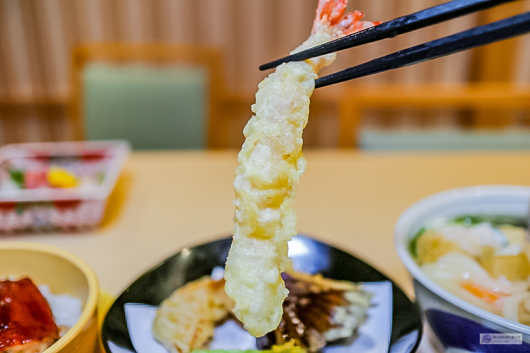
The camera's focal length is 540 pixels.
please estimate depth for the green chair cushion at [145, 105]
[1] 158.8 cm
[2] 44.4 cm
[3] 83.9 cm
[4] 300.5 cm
1
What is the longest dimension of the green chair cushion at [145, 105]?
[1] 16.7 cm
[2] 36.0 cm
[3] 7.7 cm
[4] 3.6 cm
2
